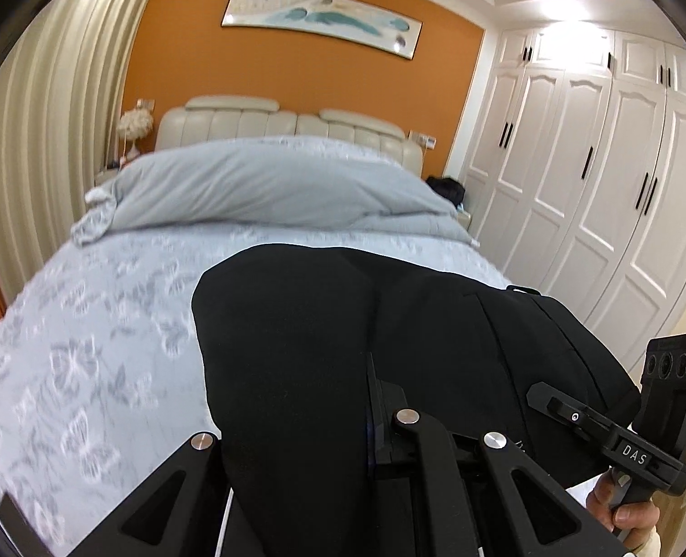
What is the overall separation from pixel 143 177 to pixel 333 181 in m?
0.661

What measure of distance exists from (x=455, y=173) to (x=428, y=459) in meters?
2.528

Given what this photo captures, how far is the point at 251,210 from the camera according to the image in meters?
0.877

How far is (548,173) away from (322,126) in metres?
1.466

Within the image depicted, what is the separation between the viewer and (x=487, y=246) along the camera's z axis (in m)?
1.907

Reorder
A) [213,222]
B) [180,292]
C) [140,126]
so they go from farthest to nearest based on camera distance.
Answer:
1. [140,126]
2. [213,222]
3. [180,292]

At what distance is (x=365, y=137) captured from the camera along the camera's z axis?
167.6 cm

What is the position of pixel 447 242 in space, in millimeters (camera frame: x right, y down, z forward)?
(477, -168, 1222)

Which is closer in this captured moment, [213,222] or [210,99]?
[213,222]

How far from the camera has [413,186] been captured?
133.9 centimetres

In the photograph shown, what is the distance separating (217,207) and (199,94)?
4.287ft

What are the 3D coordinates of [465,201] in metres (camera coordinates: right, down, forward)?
(1.023, -0.661, 2.157)

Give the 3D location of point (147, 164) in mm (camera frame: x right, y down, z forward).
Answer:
(-648, -385, 708)

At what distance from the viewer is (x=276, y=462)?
0.069 m

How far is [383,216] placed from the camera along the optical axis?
1135 mm

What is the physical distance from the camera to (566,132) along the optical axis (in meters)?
1.129

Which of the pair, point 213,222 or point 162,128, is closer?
point 213,222

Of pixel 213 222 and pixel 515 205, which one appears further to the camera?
pixel 515 205

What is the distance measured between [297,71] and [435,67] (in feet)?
3.463

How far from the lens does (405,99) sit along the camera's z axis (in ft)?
5.792

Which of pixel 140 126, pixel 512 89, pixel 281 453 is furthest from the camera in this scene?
pixel 512 89

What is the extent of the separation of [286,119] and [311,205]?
1004 millimetres

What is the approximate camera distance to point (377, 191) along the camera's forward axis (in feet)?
3.540
